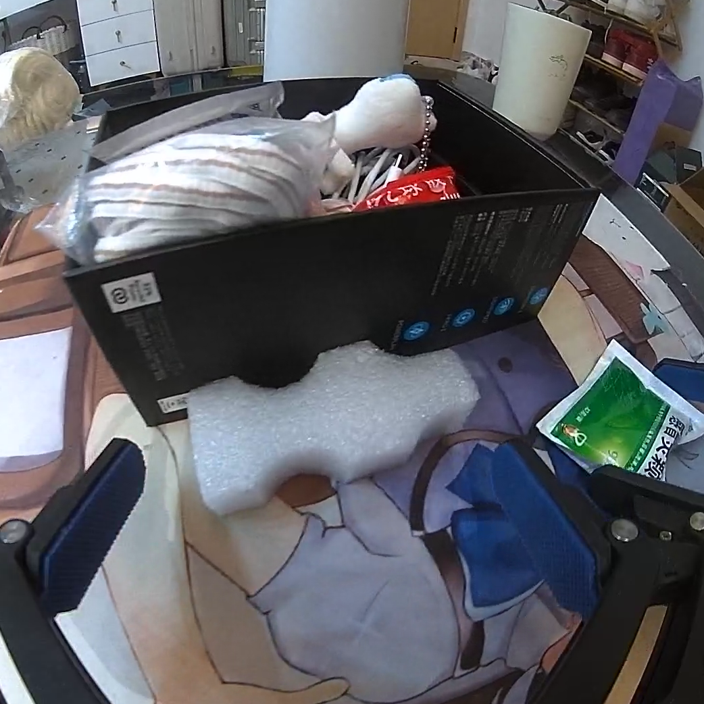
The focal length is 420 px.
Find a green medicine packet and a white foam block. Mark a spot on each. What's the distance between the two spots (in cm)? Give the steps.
Green medicine packet: pixel (623, 419), depth ≈ 13.2 cm
White foam block: pixel (357, 415), depth ≈ 12.1 cm
Offset in the image plane ≈ 11.3 cm
Depth offset = 13.2 − 12.1 = 1.1 cm
Distance = √(offset in the image plane² + depth offset²) = √(11.3² + 1.1²) = 11.4 cm
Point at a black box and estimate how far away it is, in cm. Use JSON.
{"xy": [252, 306], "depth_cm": 10.9}
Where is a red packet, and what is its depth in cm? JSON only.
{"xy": [436, 184], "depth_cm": 16.6}
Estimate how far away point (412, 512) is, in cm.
12.2
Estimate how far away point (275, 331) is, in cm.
11.9
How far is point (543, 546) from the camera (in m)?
0.074
